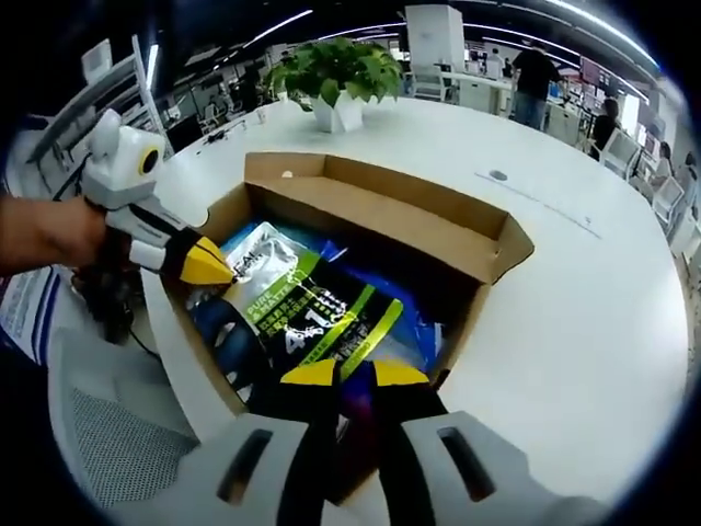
The scene depth at the white pot seen at x=338, y=114 is 21.9 in.
Looking through the camera, pixel x=400, y=378 is about 3.4 in away.
The distance from the camera to pixel x=420, y=116 is 25.2 in.
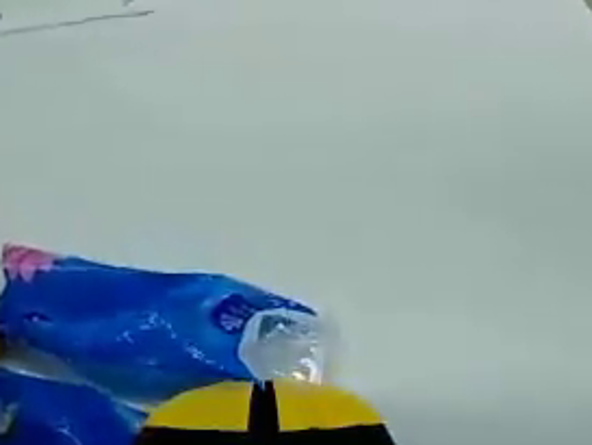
The scene depth at the blue pack seen at x=133, y=328 is 5.3 in.
Looking through the camera, the white table seen at x=389, y=103 is about 11.5 in away.
The distance from the camera to pixel x=538, y=131 is 10.6 in.
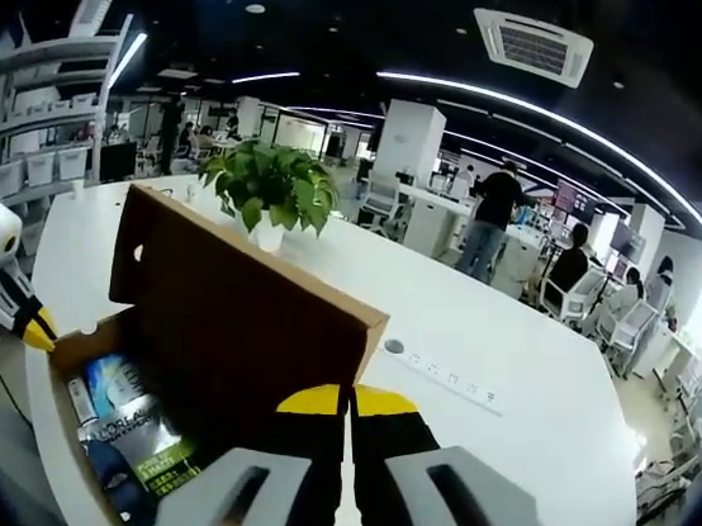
The scene depth at the power strip seen at x=445, y=366 is 18.0 in.
Looking through the camera, pixel x=388, y=207 is about 130.8 in away.
The distance from the camera to pixel x=293, y=46 is 129.2 in.
